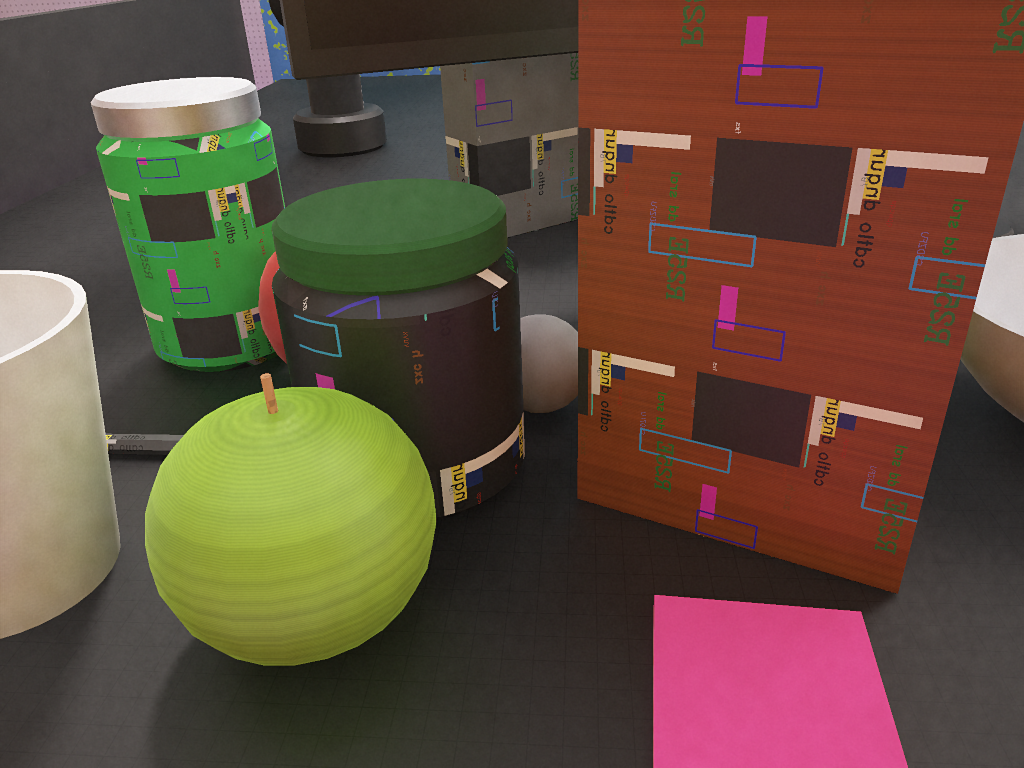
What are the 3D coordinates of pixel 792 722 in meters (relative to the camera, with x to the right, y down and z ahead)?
(0.068, 0.082, 0.192)

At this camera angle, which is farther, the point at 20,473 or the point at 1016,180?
the point at 1016,180

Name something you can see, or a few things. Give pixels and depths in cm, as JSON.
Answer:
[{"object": "jar", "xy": [411, 320], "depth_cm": 22.7}]

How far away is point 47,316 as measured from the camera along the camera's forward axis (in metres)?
0.250

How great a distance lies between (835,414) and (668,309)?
0.175ft

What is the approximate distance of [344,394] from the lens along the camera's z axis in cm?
21.8

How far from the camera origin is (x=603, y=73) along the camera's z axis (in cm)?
20.5

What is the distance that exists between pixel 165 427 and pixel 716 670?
0.238m

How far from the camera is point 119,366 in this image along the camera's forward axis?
38.0cm

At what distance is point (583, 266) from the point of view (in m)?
0.234

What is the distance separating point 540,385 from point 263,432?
133 mm

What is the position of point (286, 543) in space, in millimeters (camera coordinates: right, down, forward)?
(-51, 36, 181)

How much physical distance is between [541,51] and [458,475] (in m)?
0.235

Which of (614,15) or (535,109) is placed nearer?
(614,15)

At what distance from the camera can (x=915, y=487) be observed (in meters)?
0.214

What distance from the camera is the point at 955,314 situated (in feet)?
0.623

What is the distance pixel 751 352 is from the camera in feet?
0.721

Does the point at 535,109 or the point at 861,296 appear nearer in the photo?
the point at 861,296
